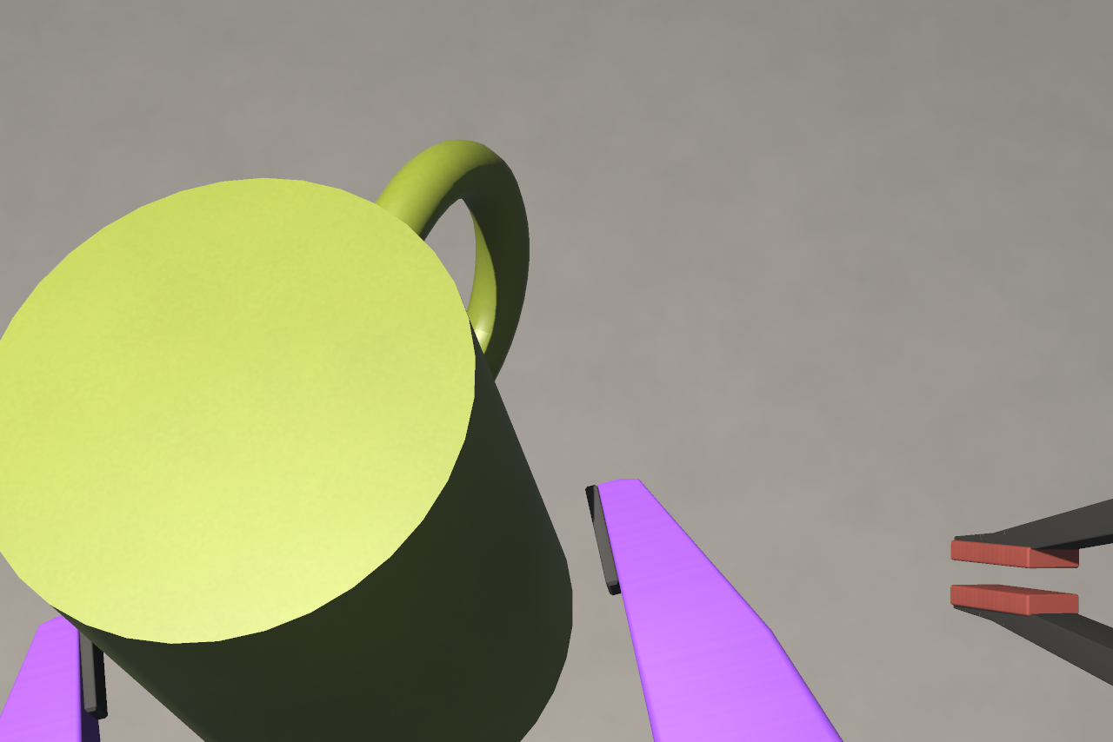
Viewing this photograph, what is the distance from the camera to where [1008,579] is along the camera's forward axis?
145.4cm

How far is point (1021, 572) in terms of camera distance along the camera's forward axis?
4.779ft

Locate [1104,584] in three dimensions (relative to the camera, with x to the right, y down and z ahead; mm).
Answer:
(439, 171, 1451)

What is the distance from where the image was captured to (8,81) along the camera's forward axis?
5.525 ft

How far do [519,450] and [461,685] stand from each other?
3.8 cm

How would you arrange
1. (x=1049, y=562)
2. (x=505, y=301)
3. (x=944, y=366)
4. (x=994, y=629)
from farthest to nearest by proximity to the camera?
(x=944, y=366) → (x=994, y=629) → (x=1049, y=562) → (x=505, y=301)

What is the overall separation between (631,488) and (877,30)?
148.6 cm

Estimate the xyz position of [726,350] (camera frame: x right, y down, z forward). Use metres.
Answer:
(0.145, -0.017, 1.550)

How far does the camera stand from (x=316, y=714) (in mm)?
269

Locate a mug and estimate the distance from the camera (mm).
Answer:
(291, 460), 250 mm

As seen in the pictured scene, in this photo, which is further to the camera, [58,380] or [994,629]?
[994,629]

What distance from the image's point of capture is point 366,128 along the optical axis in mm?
1658

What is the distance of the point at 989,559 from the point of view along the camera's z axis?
53.8 centimetres

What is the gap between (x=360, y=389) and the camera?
0.832ft

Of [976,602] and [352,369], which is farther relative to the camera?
[976,602]

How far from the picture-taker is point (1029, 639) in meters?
0.522

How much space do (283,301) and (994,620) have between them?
334 millimetres

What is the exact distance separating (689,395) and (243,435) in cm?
128.7
